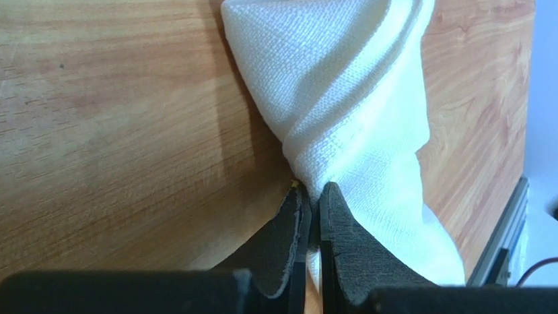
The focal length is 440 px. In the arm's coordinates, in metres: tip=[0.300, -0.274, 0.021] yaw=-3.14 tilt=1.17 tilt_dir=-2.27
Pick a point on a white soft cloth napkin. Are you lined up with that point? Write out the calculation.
White soft cloth napkin: at (327, 21)
Going straight down, the gripper lands at: (281, 188)
Gap right in the picture ~ -0.011 m, after correcting for the viewing angle (in raw pixels, the point is right of the landing spot)
Gap up in the picture ~ 0.055 m
Picture right, in the arm's axes = (cos(yaw), sin(yaw)) = (cos(-3.14), sin(-3.14)) = (-1.000, -0.002)
Picture up, in the arm's axes = (-sin(yaw), cos(yaw)) = (0.002, -1.000)
Move = gap right * picture right + gap up * picture up = -0.011 * (-1.000, -0.002) + 0.055 * (0.002, -1.000) = (0.011, -0.055) m
New position = tip + move = (0.300, -0.274) + (0.011, -0.055) = (0.311, -0.329) m
Length of the move = sqrt(0.011**2 + (-0.055)**2) = 0.056 m
Lined up (within 0.02 m)? 0.056 >= 0.02, so no
